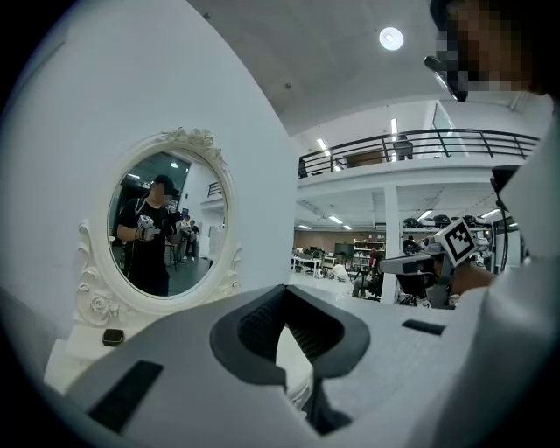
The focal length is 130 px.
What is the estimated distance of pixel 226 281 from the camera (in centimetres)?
53.8

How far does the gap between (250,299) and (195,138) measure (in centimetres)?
57.7

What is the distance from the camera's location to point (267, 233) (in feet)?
2.611

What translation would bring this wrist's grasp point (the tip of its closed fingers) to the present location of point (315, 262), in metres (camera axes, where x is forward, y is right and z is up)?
(5.305, 1.433, -1.710)

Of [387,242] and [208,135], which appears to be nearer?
[208,135]

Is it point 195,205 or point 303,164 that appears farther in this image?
point 303,164

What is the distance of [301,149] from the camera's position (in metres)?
5.033

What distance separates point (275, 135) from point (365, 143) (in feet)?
9.576

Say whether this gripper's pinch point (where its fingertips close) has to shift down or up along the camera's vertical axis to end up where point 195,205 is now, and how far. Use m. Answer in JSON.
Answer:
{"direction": "up", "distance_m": 0.118}

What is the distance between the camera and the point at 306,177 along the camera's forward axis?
121.85 inches

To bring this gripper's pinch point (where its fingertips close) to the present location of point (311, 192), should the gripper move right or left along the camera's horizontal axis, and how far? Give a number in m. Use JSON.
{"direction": "right", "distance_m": 0.702}

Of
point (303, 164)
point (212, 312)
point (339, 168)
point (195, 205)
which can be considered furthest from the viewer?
point (303, 164)

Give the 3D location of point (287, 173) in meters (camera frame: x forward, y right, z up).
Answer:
(0.998, 0.045, 0.370)

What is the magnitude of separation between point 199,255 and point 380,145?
3.565 metres

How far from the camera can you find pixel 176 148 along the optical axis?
37.3 centimetres

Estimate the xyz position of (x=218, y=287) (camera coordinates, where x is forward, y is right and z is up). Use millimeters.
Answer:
(504, -274, -288)

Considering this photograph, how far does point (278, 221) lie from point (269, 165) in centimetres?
37.6

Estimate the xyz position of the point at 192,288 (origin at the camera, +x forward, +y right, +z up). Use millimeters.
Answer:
(442, -364, -275)

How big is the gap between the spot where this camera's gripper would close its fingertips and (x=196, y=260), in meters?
0.528

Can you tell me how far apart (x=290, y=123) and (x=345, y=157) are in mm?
2441

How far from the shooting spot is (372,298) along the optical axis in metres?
2.753

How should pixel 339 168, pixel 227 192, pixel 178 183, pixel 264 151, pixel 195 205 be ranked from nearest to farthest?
pixel 178 183
pixel 195 205
pixel 227 192
pixel 264 151
pixel 339 168

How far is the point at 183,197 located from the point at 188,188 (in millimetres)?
41

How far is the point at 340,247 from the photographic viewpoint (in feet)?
18.414

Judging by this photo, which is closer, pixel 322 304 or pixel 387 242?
pixel 322 304

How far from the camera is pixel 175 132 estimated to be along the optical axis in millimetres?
342

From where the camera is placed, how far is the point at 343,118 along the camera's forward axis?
3305 millimetres
